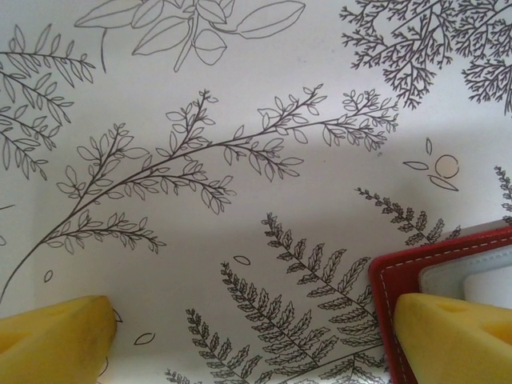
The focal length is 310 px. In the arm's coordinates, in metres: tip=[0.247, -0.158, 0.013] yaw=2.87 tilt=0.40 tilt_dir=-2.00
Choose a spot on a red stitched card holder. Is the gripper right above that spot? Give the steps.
Red stitched card holder: pixel (394, 272)
Spot straight below the gripper: (264, 303)
Offset right in the picture ≈ 0.040 m
Offset up in the picture ≈ 0.010 m
Picture right, in the arm's axes = (cos(yaw), sin(yaw)) = (cos(2.87), sin(2.87)) = (-0.963, 0.268)
Picture up, in the arm's axes = (-sin(yaw), cos(yaw)) = (-0.268, -0.963)
Move = offset right * picture right + offset up * picture up = 0.040 * (-0.963, 0.268) + 0.010 * (-0.268, -0.963) = (-0.041, 0.001) m
Target = tip + move = (0.247, -0.158) + (-0.041, 0.001) = (0.206, -0.157) m
Length of the move = sqrt((-0.041)^2 + 0.001^2) = 0.041 m
Lined up (within 0.02 m)? 0.041 >= 0.02, so no
